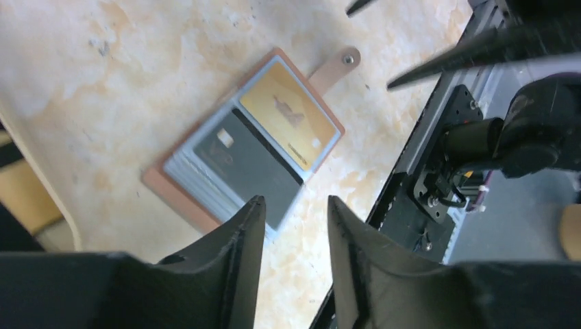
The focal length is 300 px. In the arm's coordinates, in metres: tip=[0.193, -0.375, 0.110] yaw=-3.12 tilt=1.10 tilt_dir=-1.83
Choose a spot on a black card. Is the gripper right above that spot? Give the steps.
Black card: pixel (235, 150)
Where the gripper would land: (234, 206)
Error right in the image ~ -0.008 m
Error up in the image ~ 0.040 m
Image right, in the arm's axes = (cos(yaw), sin(yaw)) = (cos(-3.12), sin(-3.12)) = (-1.000, -0.022)
Image up, in the arm's axes = (-sin(yaw), cos(yaw)) = (0.022, -1.000)
Move = error right * image right + error up * image up = -0.008 * (-1.000, -0.022) + 0.040 * (0.022, -1.000) = (0.009, -0.040) m
Goal = tip + move = (0.193, -0.375) + (0.009, -0.040) = (0.202, -0.415) m
Length of the move = sqrt(0.009**2 + (-0.040)**2) = 0.041 m
Lined up (within 0.02 m)? 0.041 >= 0.02, so no
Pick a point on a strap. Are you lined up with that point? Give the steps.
Strap: pixel (344, 62)
Where the gripper would land: (234, 206)
Error right in the image ~ 0.091 m
Error up in the image ~ 0.134 m
Image right, in the arm's axes = (cos(yaw), sin(yaw)) = (cos(-3.12), sin(-3.12)) = (-1.000, -0.022)
Image up, in the arm's axes = (-sin(yaw), cos(yaw)) = (0.022, -1.000)
Move = error right * image right + error up * image up = 0.091 * (-1.000, -0.022) + 0.134 * (0.022, -1.000) = (-0.088, -0.136) m
Goal = tip + move = (0.193, -0.375) + (-0.088, -0.136) = (0.105, -0.511) m
Length of the move = sqrt((-0.088)**2 + (-0.136)**2) = 0.162 m
Lined up (within 0.02 m)? 0.162 >= 0.02, so no
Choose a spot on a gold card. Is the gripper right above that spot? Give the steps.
Gold card: pixel (277, 102)
Where the gripper would land: (234, 206)
Error right in the image ~ 0.029 m
Error up in the image ~ 0.087 m
Image right, in the arm's axes = (cos(yaw), sin(yaw)) = (cos(-3.12), sin(-3.12)) = (-1.000, -0.022)
Image up, in the arm's axes = (-sin(yaw), cos(yaw)) = (0.022, -1.000)
Move = error right * image right + error up * image up = 0.029 * (-1.000, -0.022) + 0.087 * (0.022, -1.000) = (-0.027, -0.088) m
Goal = tip + move = (0.193, -0.375) + (-0.027, -0.088) = (0.166, -0.463) m
Length of the move = sqrt((-0.027)**2 + (-0.088)**2) = 0.092 m
Lined up (within 0.02 m)? 0.092 >= 0.02, so no
